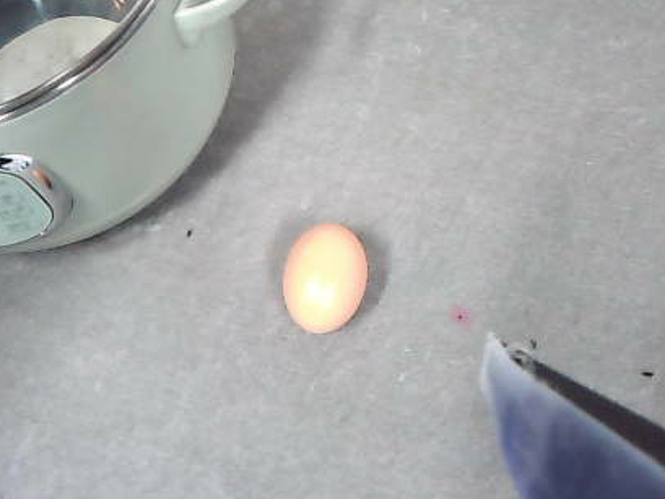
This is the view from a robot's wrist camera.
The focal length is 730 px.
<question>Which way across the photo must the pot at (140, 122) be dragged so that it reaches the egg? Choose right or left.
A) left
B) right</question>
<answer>B) right</answer>
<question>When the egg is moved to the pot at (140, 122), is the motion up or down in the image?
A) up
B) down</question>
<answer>A) up</answer>
